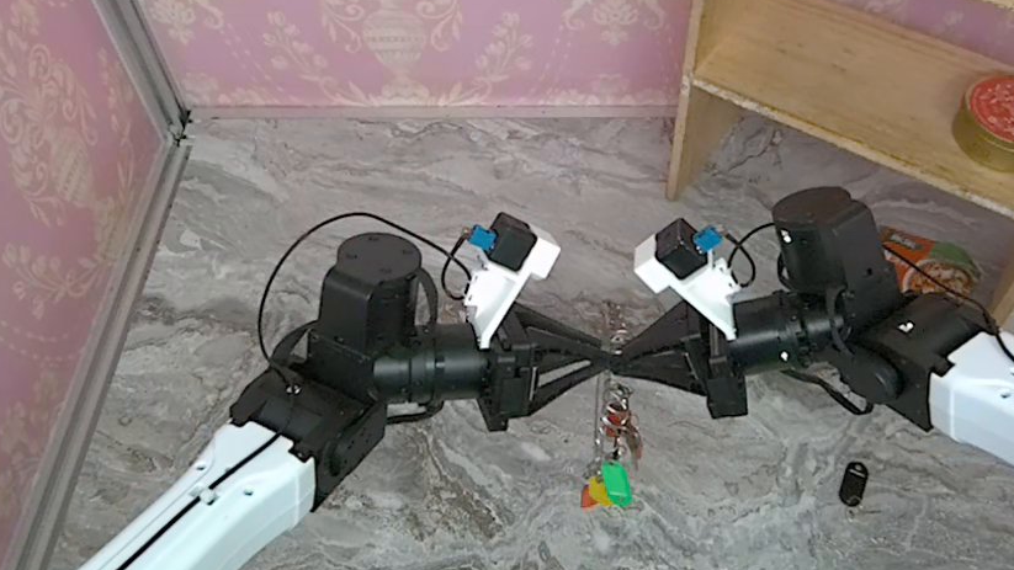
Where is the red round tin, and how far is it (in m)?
(1003, 123), 0.876 m
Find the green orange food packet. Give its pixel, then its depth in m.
(933, 265), 1.054 m
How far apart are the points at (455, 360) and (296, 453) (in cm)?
14.1
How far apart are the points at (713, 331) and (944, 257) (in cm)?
52.1
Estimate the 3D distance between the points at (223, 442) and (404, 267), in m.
0.154
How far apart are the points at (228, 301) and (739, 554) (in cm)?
61.8
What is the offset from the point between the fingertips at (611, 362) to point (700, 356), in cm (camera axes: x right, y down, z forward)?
6.5, -1.3, -4.4
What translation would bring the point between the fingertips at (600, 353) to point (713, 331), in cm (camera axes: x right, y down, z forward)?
8.1, -2.5, -5.1
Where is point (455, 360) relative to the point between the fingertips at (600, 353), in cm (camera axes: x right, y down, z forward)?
-10.7, -0.7, -6.6
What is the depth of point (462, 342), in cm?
66.5
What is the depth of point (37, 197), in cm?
97.6
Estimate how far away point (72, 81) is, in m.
1.041
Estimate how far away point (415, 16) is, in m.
1.151
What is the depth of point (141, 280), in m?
1.078
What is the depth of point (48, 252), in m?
0.998
